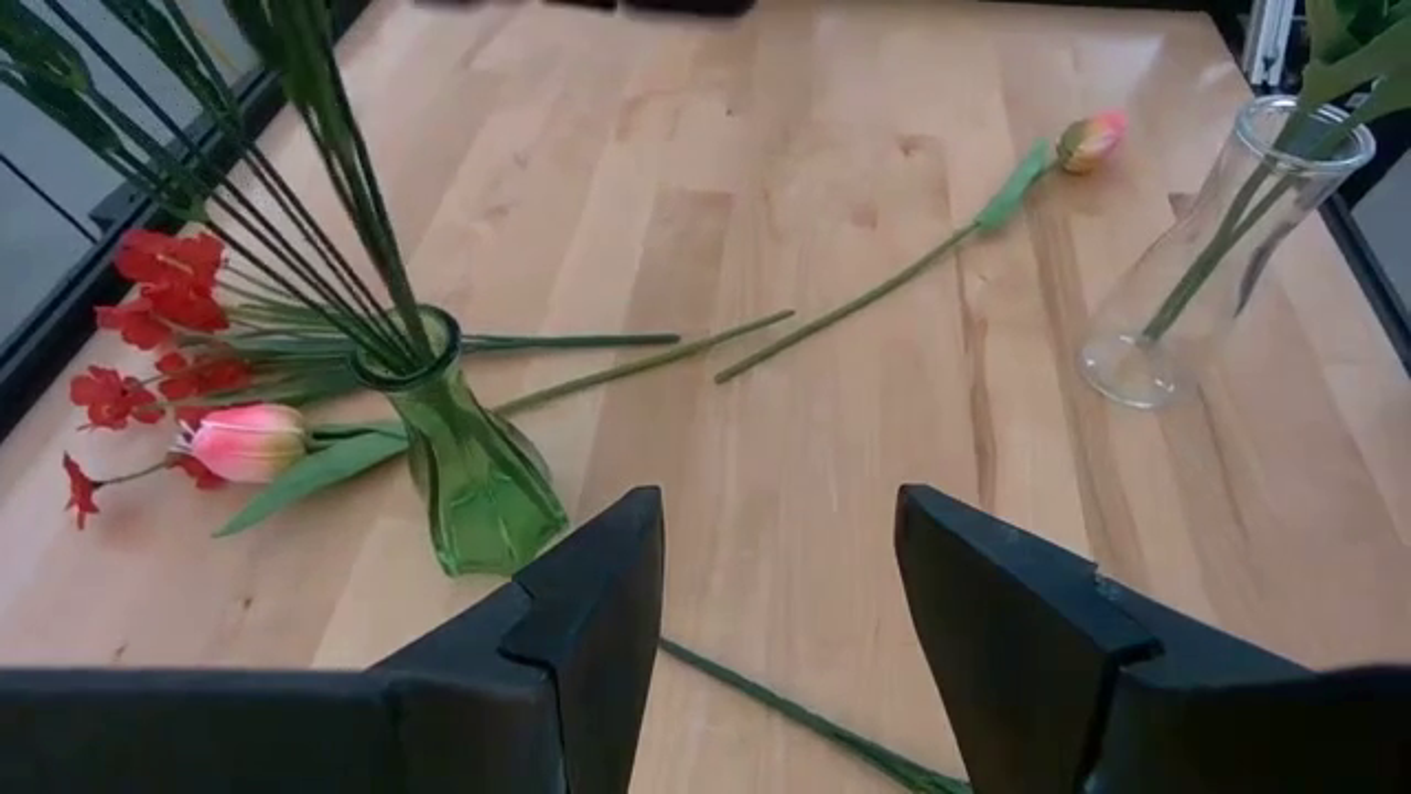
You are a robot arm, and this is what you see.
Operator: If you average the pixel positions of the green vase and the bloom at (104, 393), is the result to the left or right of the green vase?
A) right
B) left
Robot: B
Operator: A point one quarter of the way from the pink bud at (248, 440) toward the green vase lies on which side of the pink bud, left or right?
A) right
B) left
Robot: A
